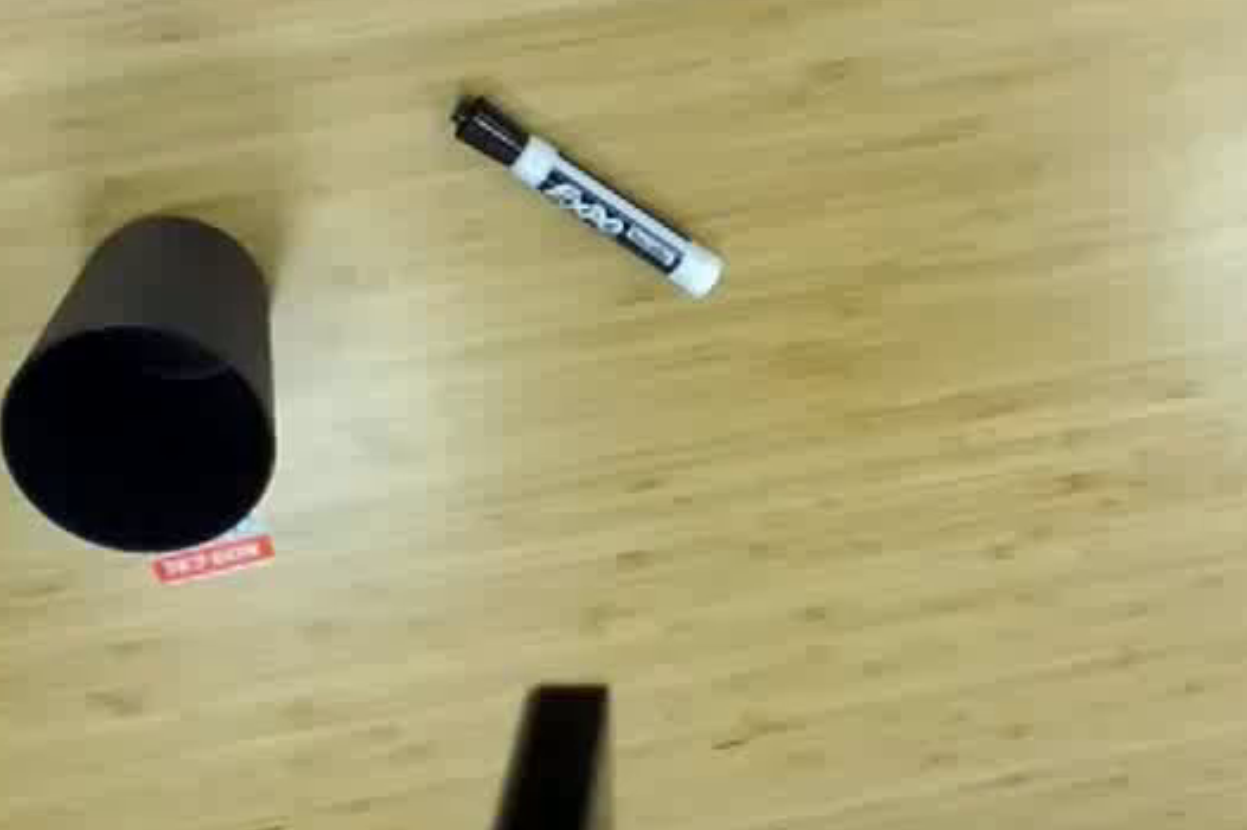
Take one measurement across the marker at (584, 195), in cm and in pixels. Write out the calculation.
True size ≈ 11.8 cm
Opposite edges: (457, 109), (714, 283)
Size in pixels = sqrt((714 - 457)^2 + (283 - 109)^2) = 310 px
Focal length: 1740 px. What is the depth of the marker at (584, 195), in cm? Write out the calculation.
Depth = focal length * true size / size in pixels = 1740 * 11.8 / 310 = 66.2 cm
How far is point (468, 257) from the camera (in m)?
0.69
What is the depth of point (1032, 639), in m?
0.84
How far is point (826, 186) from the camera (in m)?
0.70
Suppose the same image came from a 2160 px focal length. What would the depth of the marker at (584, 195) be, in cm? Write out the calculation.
Depth = focal length * true size / size in pixels = 2160 * 11.8 / 310 = 82.2 cm
